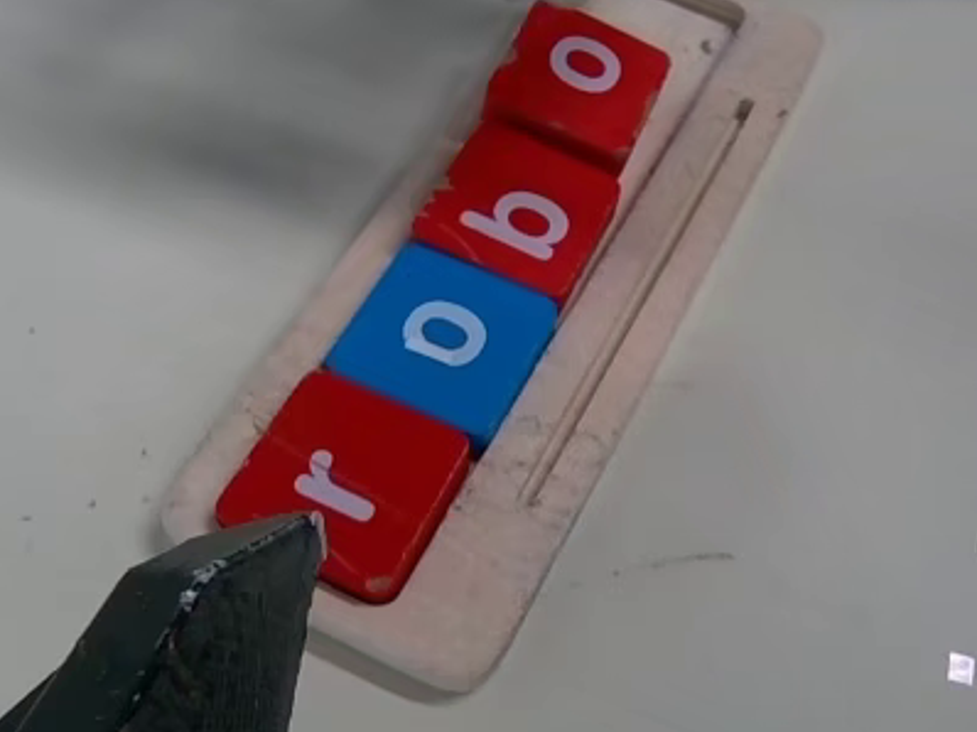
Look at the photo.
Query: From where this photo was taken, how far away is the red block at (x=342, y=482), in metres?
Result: 0.153 m
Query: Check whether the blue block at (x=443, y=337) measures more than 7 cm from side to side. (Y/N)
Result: N
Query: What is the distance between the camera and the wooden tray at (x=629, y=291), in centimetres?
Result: 18.0 cm
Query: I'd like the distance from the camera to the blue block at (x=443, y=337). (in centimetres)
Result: 16.6 cm
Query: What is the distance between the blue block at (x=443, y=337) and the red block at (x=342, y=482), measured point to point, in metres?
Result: 0.031 m
